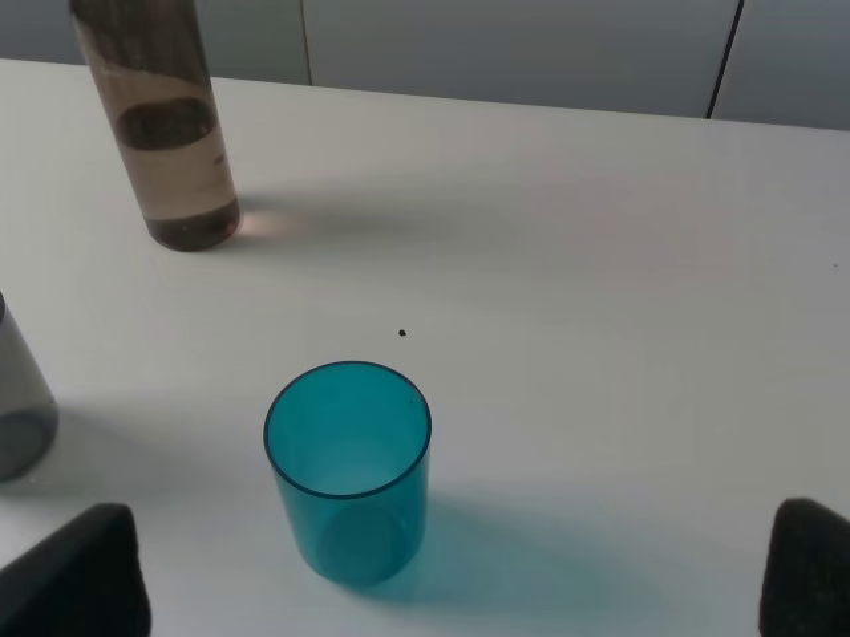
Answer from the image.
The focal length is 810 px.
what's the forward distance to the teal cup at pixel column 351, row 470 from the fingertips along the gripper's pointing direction 25.2 cm
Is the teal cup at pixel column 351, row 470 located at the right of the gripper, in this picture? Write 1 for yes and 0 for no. 0
